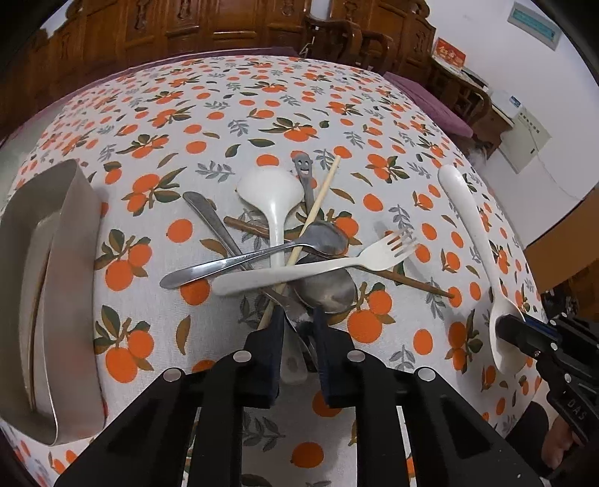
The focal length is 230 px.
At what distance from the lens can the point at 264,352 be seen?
0.084 metres

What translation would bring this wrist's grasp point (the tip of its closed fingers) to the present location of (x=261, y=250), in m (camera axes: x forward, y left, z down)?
(0.028, 0.025, -0.038)

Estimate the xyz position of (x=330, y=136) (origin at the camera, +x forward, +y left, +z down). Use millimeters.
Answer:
(248, -38, -142)

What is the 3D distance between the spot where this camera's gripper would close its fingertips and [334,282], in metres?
0.036

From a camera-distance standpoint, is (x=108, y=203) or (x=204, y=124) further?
(x=204, y=124)

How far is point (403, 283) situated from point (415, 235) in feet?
0.186

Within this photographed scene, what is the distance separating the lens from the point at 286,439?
0.108 meters

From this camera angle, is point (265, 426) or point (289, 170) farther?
point (289, 170)

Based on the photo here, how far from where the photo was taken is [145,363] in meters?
0.111

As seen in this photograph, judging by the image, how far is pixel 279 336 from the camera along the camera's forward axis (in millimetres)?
94

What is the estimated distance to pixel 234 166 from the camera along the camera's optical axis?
0.644 feet

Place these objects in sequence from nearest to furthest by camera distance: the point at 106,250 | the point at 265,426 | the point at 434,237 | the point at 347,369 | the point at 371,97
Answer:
the point at 347,369 → the point at 265,426 → the point at 106,250 → the point at 434,237 → the point at 371,97

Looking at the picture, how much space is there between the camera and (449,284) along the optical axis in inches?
7.25

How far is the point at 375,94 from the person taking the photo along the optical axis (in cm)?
36.9

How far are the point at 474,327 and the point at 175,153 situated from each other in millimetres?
344

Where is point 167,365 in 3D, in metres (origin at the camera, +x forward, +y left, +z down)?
(0.114, 0.082, 0.069)

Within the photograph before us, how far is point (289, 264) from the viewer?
0.156 meters

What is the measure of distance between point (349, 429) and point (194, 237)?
0.568 ft

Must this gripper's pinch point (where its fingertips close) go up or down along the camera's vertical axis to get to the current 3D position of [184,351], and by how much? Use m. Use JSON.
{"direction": "down", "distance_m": 0.025}

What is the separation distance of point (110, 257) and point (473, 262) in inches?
13.84

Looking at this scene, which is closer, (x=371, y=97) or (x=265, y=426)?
(x=265, y=426)

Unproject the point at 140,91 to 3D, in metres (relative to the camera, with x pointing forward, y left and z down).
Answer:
(0.255, 0.279, -0.289)

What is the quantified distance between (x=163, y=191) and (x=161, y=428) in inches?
7.20

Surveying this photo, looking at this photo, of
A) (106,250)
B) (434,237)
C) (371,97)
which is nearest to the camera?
(106,250)

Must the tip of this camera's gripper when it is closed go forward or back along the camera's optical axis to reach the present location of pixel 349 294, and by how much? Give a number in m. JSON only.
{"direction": "forward", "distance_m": 0.021}

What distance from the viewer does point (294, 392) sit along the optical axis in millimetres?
124

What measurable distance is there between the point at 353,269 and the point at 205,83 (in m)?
0.370
